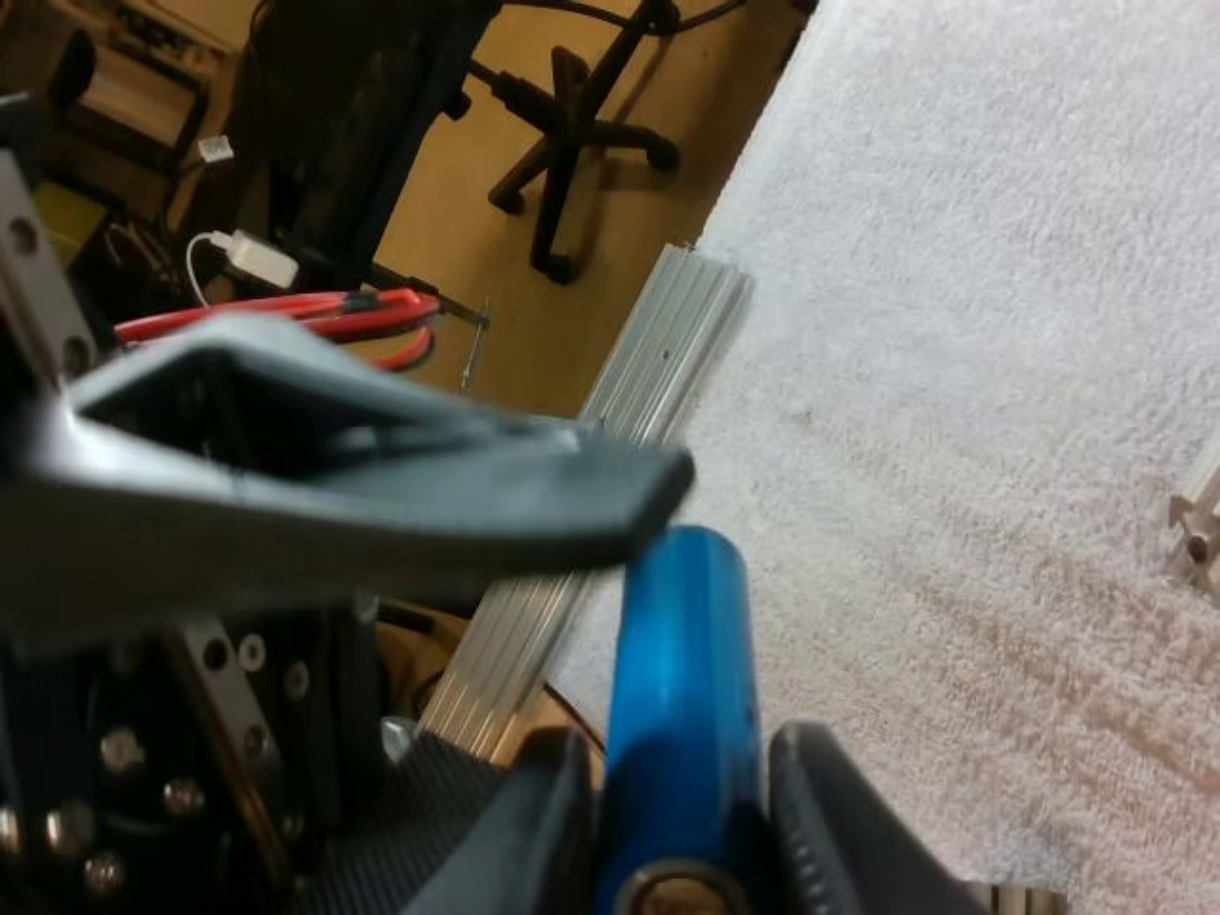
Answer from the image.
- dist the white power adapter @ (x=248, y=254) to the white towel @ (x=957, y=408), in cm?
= 71.2
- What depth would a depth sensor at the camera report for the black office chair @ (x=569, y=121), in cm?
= 226.2
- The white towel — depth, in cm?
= 50.1
